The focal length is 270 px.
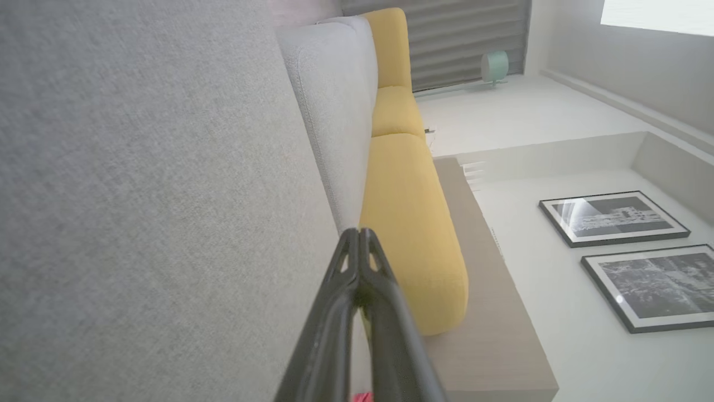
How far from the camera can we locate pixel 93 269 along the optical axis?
113 millimetres

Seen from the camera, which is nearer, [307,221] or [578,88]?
[307,221]

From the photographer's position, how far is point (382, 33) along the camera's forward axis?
244.7cm

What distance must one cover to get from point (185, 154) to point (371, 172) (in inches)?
45.22

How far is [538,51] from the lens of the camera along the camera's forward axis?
10.328 ft

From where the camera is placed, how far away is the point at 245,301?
20.7 cm

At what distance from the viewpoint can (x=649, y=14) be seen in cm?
182.7

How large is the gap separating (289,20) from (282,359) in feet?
5.429

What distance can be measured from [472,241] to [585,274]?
60.7 cm

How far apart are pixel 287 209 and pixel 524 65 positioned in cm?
407.8

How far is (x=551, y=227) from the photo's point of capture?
5.225ft

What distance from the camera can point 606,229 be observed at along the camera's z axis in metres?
1.472

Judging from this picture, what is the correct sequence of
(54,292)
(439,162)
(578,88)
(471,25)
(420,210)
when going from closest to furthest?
(54,292) < (420,210) < (439,162) < (578,88) < (471,25)

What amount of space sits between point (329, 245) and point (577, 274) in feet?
4.783

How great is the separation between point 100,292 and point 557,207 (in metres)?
2.080

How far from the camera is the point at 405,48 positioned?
252.5 centimetres

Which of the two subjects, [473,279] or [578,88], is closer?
[473,279]

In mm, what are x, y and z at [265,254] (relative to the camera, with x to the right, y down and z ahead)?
(-80, 37, 239)

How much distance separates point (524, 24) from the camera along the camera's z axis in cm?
305.9

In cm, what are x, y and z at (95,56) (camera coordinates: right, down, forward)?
(-12.0, -7.2, 11.8)

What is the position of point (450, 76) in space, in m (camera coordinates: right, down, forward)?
(1.198, -1.747, 3.440)

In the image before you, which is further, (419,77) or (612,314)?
(419,77)

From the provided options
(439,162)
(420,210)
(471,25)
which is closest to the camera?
(420,210)
